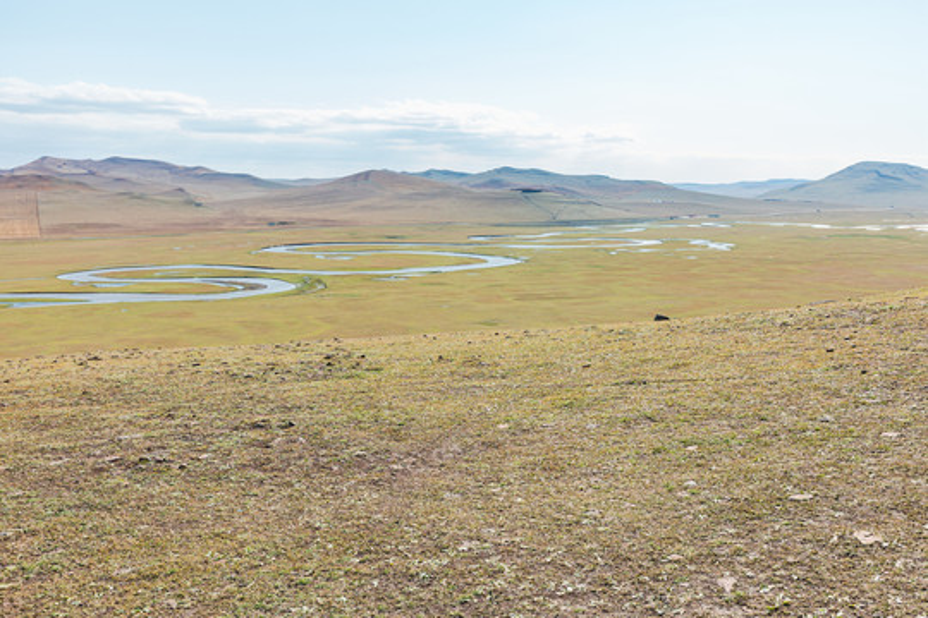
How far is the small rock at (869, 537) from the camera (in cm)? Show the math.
Edge pixels: (854, 538), (882, 538)
Real span ≈ 35.8 cm
Span in pixels = 882 - 854 = 28 px
Focal length ≈ 720 px
Distance from the camera = focal length × real span / span in pixels = 720 × 35.8 / 28 = 920.6 cm
